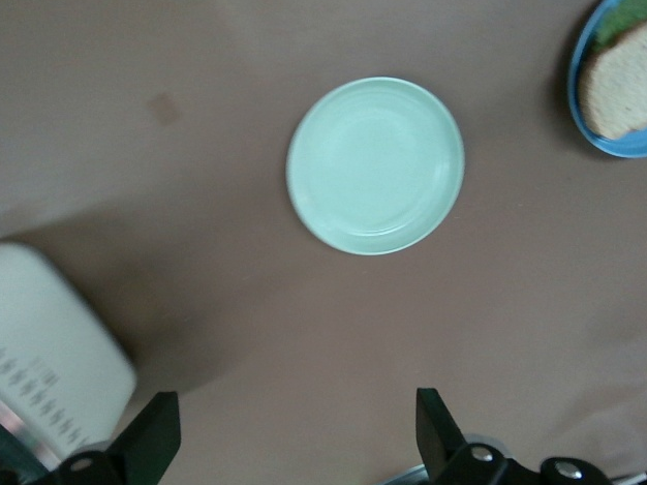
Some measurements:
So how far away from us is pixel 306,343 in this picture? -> 549 millimetres
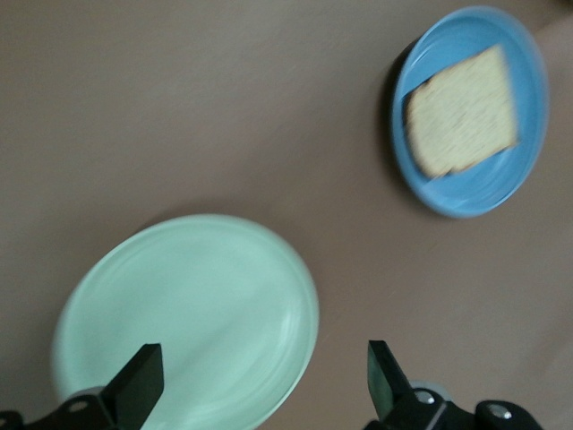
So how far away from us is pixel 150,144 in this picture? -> 272 millimetres
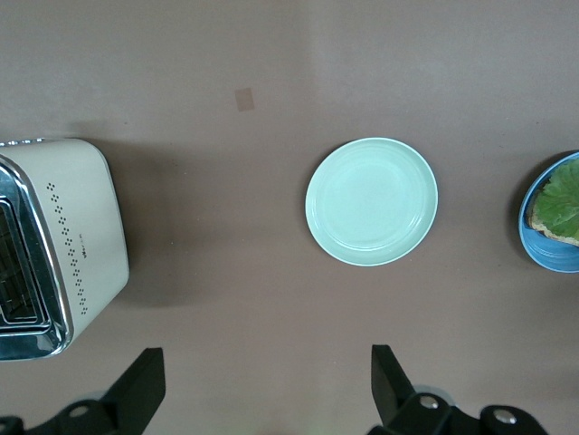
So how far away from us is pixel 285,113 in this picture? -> 508 millimetres
